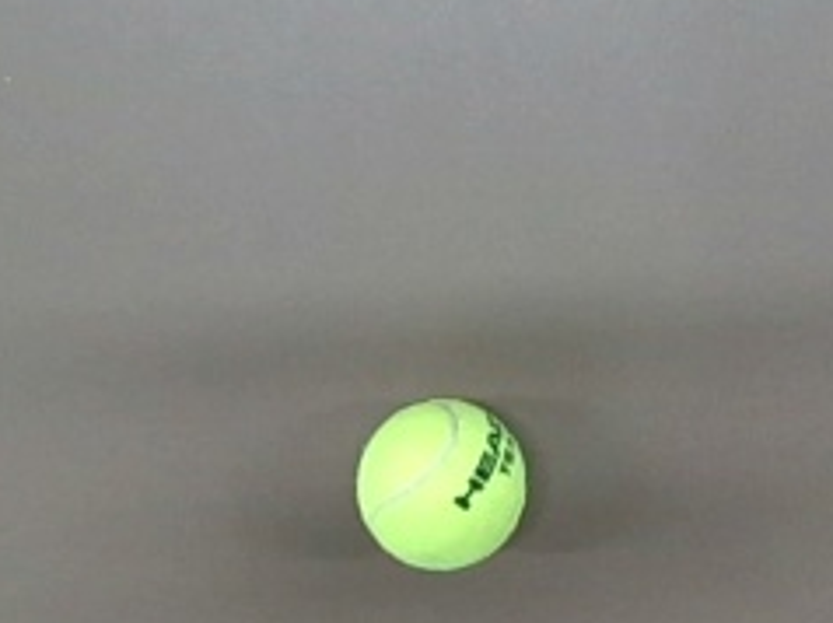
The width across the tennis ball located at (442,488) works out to six centimetres.
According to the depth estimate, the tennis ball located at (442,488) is forty-eight centimetres from the camera.
